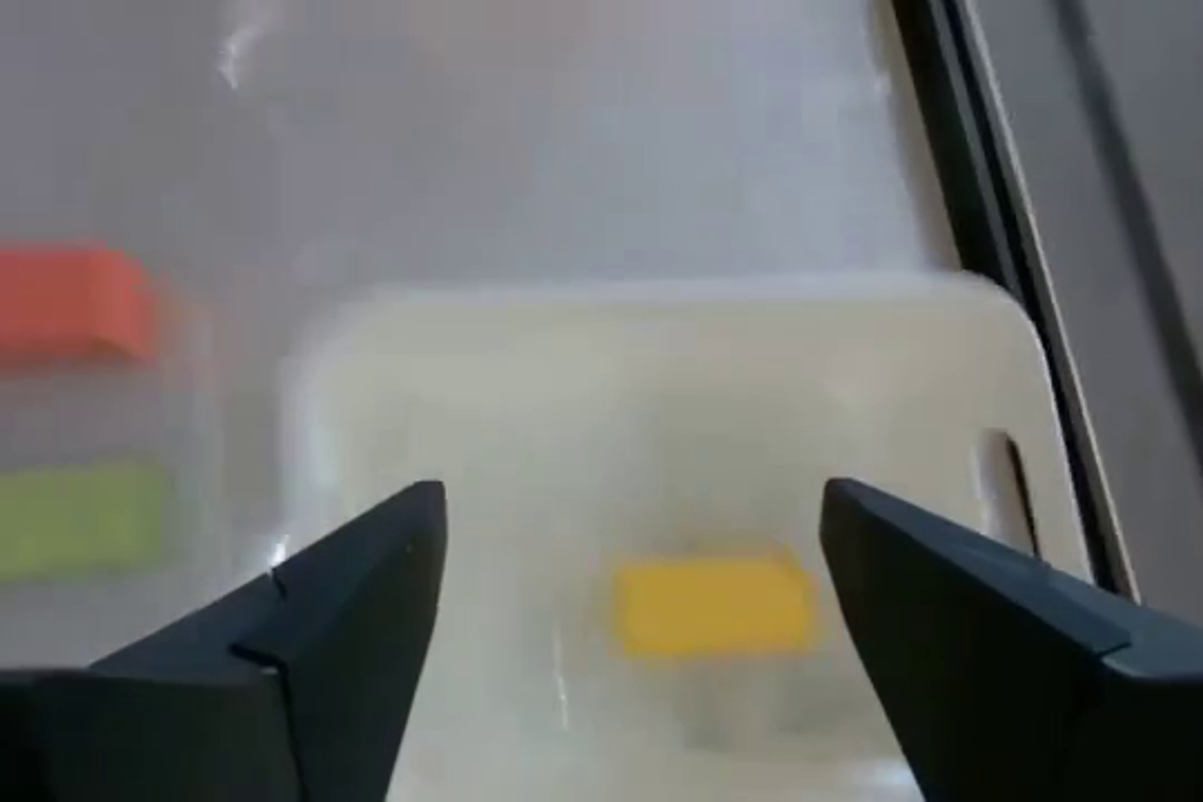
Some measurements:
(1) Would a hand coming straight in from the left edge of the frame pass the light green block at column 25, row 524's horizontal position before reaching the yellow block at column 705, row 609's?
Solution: Yes
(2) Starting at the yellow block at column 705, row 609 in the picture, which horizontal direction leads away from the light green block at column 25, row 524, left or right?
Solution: Right
